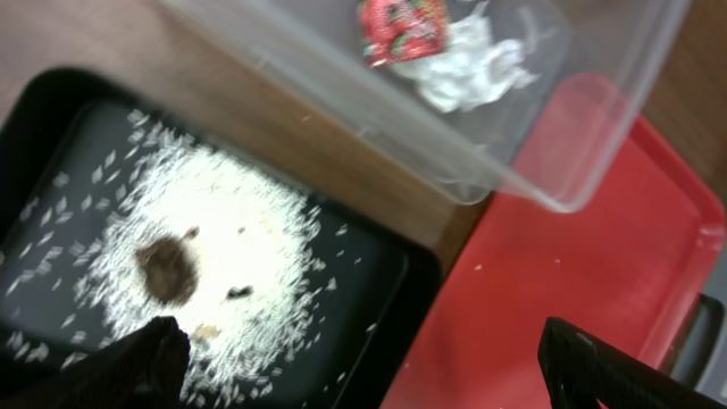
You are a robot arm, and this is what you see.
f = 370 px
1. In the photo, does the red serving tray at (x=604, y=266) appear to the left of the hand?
No.
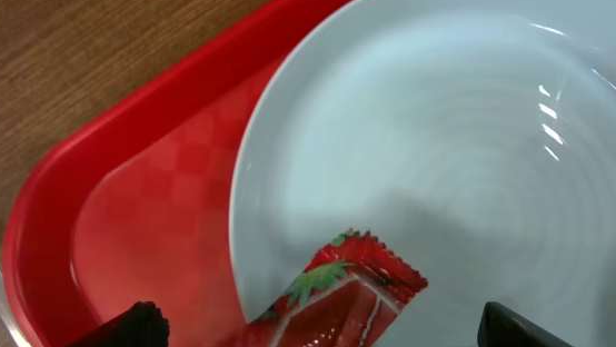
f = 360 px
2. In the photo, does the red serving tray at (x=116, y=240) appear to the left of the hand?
Yes.
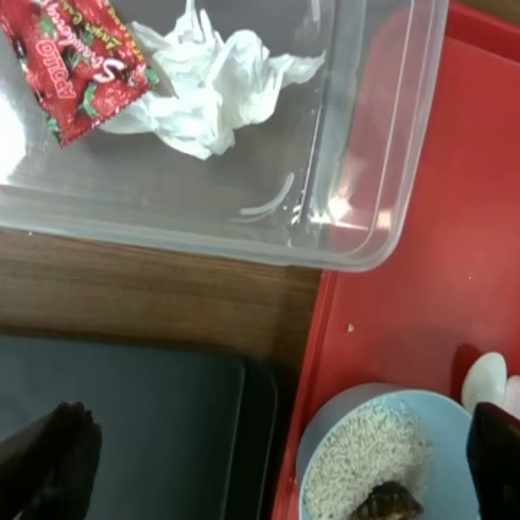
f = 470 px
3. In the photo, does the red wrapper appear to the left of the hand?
Yes.
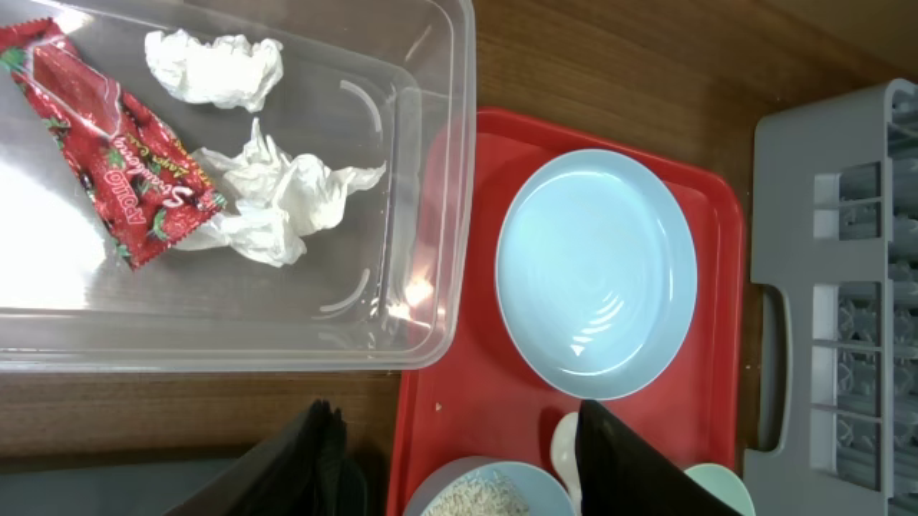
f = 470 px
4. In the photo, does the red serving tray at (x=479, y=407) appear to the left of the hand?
No.
